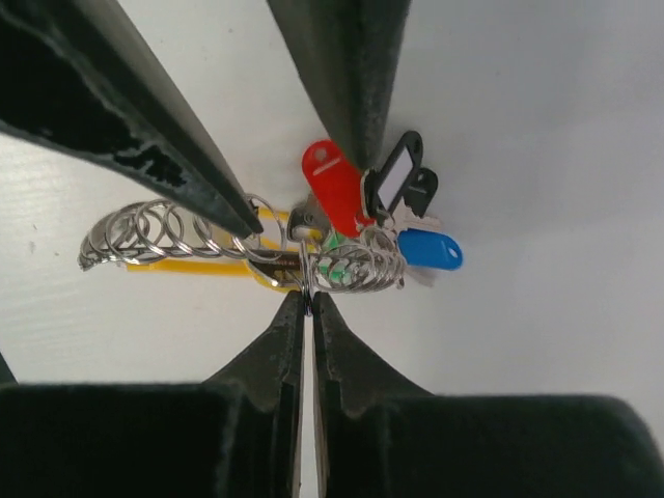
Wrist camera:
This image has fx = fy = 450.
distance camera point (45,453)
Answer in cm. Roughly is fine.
Estimated at 3 centimeters.
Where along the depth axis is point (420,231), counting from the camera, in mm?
That's 243 millimeters.
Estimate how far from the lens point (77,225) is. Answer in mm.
196 millimeters or so.
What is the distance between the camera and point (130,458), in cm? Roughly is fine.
Point (130,458) sits about 3 centimeters away.
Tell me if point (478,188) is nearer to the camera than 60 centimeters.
yes
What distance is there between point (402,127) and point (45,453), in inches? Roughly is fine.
Just about 8 inches.
